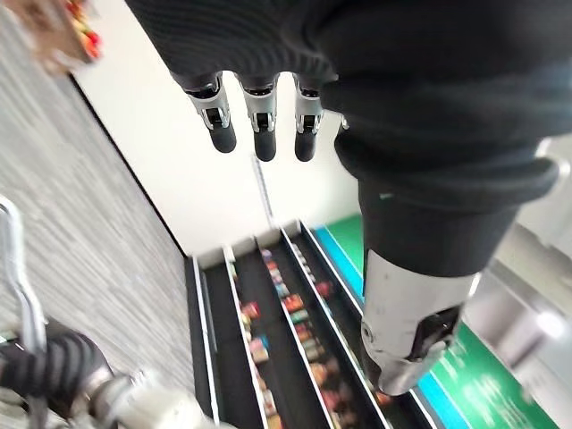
please estimate depth for the surface at (406,289)
Measure in centimetres. Digits only.
8.5
How far does the surface at (462,188) sit from the surface at (154,414)? Measure in centimetres. Digits only.
33.8
depth from camera for the surface at (154,414)
Measure in centimetres. Digits only.
26.9
how far away is the surface at (473,175) from the camera in this shot
Measure in centimetres. Digits only.
6.0
How far away does the surface at (462,188) sit from the point where this was shot? Measure in centimetres. Digits only.
6.0
how far away is the surface at (403,338) from the camera in this shot
Measure in centimetres. Digits only.
9.7
Is the surface at (439,166) less than 9 centimeters out from the lens?
yes
Looking at this photo, what's the depth of the surface at (167,412)? Measure in centimetres. Digits only.
27.3
